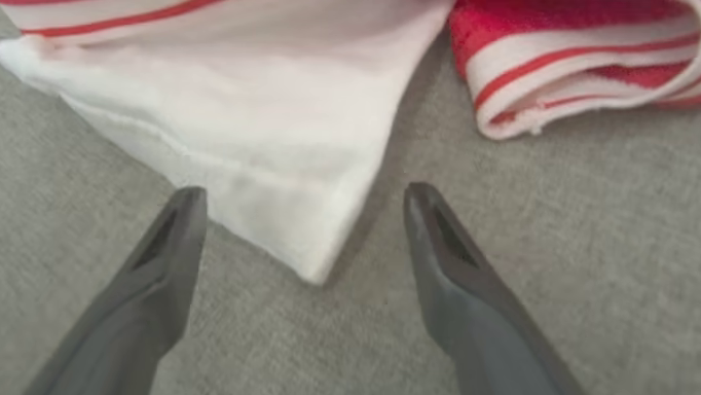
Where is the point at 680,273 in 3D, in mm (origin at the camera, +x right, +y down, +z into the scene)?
(58, 13, 91)

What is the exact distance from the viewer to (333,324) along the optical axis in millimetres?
100

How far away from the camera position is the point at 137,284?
0.08m

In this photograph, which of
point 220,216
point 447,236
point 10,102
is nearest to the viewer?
point 447,236

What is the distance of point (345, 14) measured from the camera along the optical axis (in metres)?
0.13

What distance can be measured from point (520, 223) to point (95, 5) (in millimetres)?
129

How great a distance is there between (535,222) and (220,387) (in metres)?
0.07

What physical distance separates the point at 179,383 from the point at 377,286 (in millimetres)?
45

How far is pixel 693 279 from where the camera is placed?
3.52 inches

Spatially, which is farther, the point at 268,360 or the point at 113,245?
the point at 113,245

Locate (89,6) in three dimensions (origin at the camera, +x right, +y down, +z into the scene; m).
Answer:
(-0.076, -0.056, 0.140)

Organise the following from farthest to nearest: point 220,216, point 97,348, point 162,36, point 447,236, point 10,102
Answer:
1. point 10,102
2. point 162,36
3. point 220,216
4. point 447,236
5. point 97,348

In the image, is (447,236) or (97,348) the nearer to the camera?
(97,348)

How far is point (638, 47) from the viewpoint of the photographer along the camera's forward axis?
108 mm

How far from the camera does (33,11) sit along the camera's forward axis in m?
0.14

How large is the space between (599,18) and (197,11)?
3.99 inches

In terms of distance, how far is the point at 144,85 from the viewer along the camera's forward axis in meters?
0.13

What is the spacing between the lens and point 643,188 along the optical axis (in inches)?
3.95

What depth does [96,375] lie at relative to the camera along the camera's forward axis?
6.7 cm

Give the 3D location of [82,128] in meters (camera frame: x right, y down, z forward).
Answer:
(-0.081, -0.021, 0.147)

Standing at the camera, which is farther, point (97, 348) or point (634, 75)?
point (634, 75)
